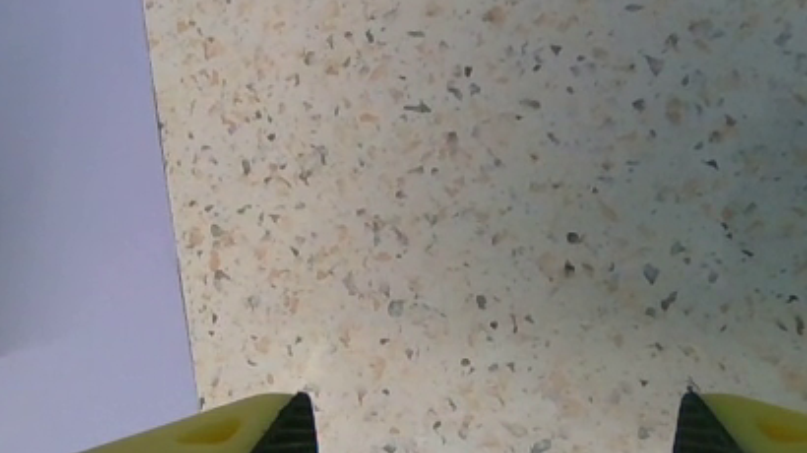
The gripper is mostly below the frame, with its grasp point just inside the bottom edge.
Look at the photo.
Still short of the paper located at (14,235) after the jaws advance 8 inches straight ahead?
No.
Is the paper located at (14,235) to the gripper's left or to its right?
Left.
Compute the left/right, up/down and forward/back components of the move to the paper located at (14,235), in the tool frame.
4.6 inches to the left, 1.2 inches down, 3.6 inches forward.
